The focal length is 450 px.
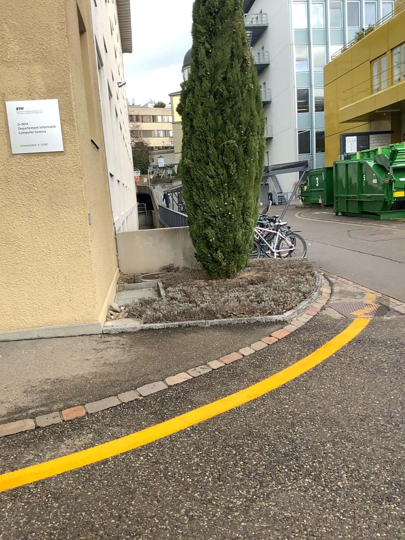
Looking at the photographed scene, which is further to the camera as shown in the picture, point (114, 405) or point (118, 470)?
point (114, 405)

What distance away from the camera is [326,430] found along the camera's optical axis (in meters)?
2.86

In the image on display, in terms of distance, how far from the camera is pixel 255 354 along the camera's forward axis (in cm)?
418

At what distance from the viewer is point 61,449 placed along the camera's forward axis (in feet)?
8.97

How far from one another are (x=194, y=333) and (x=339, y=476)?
2.56 metres

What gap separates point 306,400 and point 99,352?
2.04 meters

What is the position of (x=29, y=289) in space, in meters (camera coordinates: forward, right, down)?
(4.71, -1.81, 0.26)

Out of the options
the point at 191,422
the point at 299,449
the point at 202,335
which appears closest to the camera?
the point at 299,449

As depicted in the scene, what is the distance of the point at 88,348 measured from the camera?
4430 mm

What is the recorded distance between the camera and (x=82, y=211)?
4.72 m

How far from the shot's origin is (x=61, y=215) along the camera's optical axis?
4648 mm

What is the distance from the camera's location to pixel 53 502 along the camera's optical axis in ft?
7.48

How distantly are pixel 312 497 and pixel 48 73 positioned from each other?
14.2 ft

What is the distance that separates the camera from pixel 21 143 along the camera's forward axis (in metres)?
4.48

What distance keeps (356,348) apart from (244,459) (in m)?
2.03

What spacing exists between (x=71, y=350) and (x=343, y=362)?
2.54 m

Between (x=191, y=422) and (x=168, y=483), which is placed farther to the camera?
(x=191, y=422)

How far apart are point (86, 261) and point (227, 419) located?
98.3 inches

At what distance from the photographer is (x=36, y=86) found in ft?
14.6

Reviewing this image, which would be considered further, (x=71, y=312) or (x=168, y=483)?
(x=71, y=312)

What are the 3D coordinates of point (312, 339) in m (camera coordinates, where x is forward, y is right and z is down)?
(4.46, 1.10, 0.75)

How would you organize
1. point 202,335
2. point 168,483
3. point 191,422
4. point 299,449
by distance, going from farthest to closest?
point 202,335, point 191,422, point 299,449, point 168,483

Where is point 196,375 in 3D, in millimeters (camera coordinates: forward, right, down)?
(3779, -46, 939)
